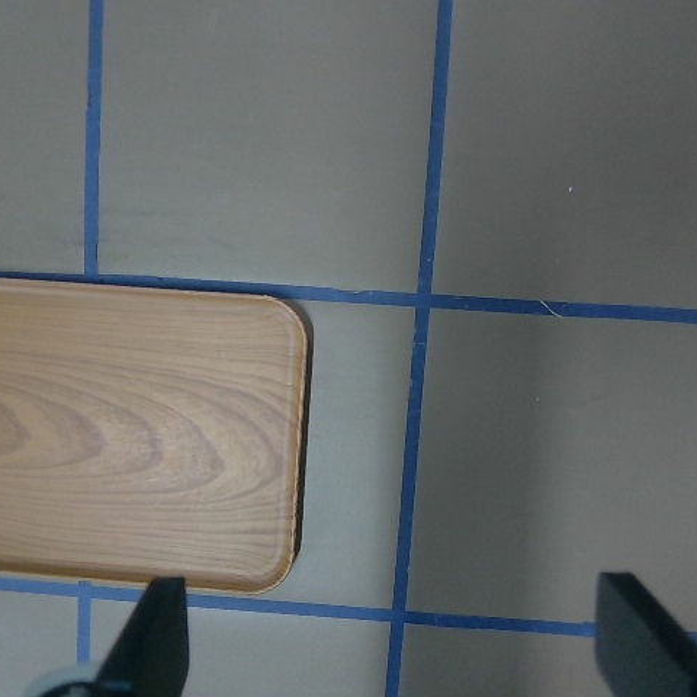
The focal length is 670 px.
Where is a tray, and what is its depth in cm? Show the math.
Location: (93, 431)
Opposite edges: (82, 575), (103, 286)
Size in pixels = √((103 - 82)² + (575 - 286)²) = 290 px
Physical size ≈ 22.3 cm
Distance = focal length · physical size / size in pixels = 670 · 22.3 / 290 = 51.5 cm
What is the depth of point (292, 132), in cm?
47.6
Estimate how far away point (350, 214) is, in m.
0.481
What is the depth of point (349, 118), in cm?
47.3
